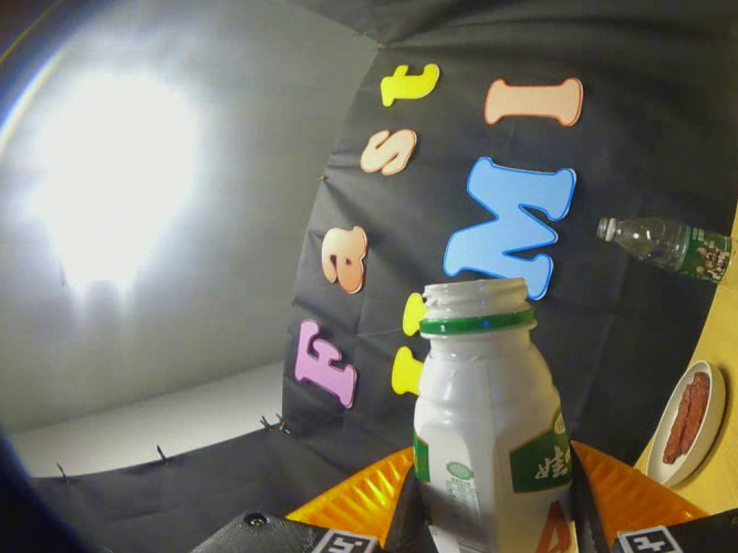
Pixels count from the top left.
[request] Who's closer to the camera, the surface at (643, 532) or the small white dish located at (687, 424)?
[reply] The surface at (643, 532) is the nearer one.
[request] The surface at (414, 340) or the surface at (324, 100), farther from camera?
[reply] The surface at (324, 100), it's more distant.
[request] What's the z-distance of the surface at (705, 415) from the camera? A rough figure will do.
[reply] Its depth is about 23 cm.
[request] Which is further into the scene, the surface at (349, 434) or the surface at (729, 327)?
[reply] The farther one is the surface at (349, 434).
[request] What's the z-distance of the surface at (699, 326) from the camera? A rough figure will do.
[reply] Approximately 50 cm.
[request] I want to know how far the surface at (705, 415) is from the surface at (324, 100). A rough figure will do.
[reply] That's roughly 167 cm.
